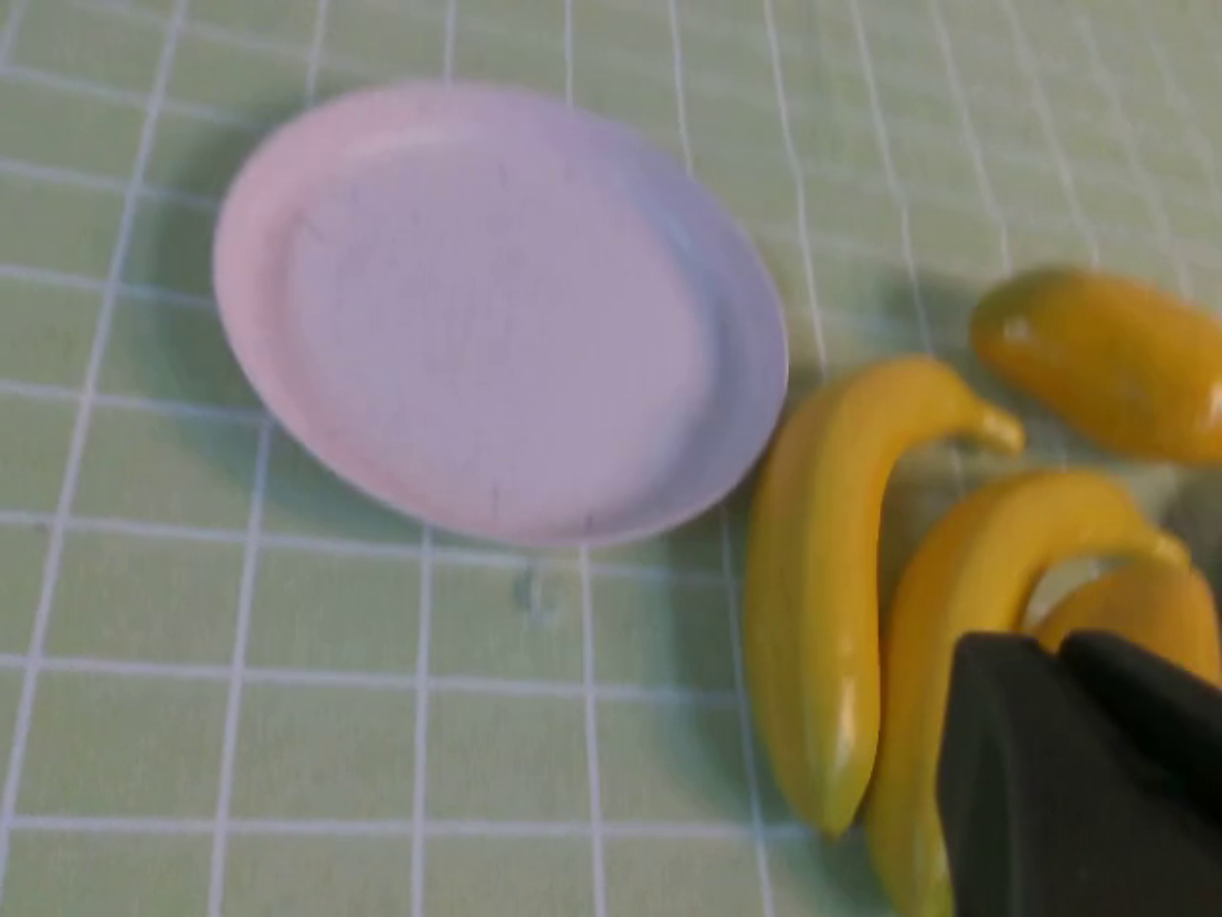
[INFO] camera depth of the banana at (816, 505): 34 centimetres
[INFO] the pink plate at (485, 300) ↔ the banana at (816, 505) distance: 13 centimetres
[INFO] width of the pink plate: 18 centimetres
